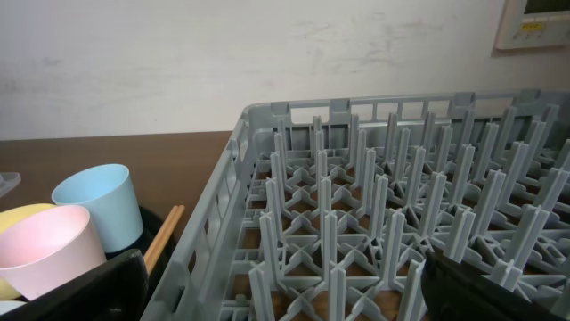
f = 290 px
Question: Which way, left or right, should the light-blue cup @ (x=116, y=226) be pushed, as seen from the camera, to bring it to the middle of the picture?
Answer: right

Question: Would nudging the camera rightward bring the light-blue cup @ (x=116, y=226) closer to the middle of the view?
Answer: no

